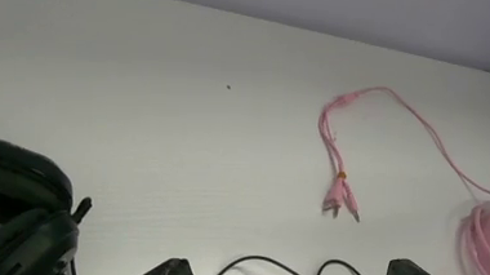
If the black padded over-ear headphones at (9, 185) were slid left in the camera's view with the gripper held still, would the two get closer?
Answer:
no
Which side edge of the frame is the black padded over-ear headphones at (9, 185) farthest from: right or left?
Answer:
right
